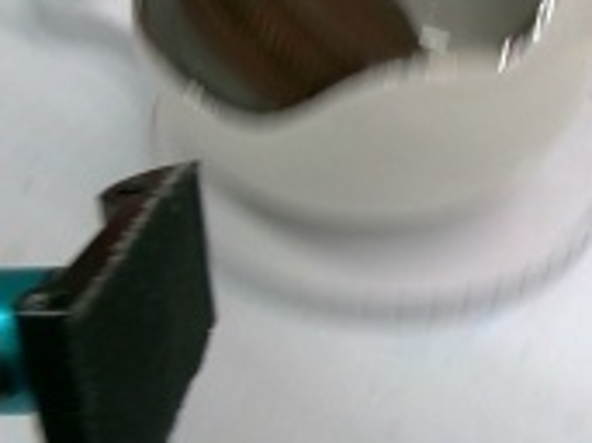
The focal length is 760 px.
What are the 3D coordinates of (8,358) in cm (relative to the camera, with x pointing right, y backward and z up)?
(-3.0, -8.3, -1.4)

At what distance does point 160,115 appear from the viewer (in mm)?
269

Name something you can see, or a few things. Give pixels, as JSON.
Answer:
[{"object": "brown pouch", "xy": [261, 1]}]

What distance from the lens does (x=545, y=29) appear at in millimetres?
166

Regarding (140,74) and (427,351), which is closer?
(427,351)

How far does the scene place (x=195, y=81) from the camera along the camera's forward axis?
0.633ft

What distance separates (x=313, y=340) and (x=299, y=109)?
0.07m

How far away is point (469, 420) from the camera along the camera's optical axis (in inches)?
7.94

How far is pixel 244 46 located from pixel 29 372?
0.13 metres

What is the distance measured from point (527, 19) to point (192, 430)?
135 mm

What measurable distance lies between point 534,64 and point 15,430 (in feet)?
0.53

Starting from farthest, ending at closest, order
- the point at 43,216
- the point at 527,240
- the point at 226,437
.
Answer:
the point at 43,216 → the point at 527,240 → the point at 226,437

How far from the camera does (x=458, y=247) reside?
0.748 feet

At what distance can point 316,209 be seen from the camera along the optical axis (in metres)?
0.21

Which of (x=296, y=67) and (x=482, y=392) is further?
(x=482, y=392)

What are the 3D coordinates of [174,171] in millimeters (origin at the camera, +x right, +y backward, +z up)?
(-16, -106, 7)

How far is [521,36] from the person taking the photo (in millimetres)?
166

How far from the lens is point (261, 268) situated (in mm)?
227
